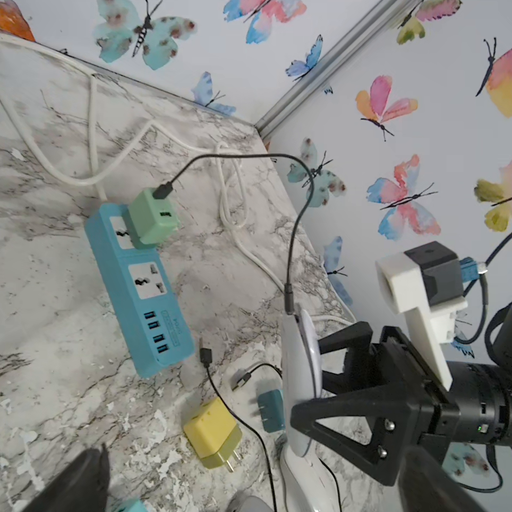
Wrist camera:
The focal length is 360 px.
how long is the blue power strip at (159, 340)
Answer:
about 159 mm
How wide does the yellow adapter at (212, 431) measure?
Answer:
about 46 mm
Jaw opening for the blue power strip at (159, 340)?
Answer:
about 56 mm
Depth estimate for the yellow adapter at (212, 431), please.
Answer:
about 331 mm
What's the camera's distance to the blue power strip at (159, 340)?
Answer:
about 329 mm
